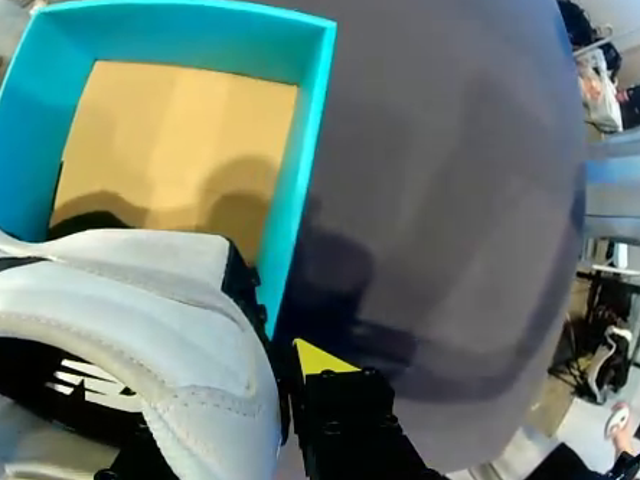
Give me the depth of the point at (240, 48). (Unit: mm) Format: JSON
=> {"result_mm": 248}
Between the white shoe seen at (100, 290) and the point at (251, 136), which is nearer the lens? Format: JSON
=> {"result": "white shoe seen at (100, 290)"}
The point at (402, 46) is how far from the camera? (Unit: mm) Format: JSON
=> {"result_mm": 358}
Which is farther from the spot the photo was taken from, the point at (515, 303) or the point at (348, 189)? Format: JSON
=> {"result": "point at (515, 303)"}
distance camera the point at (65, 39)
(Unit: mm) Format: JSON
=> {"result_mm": 189}
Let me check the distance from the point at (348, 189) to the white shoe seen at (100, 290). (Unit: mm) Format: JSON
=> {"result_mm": 312}
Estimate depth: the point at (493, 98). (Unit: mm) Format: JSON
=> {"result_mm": 400}
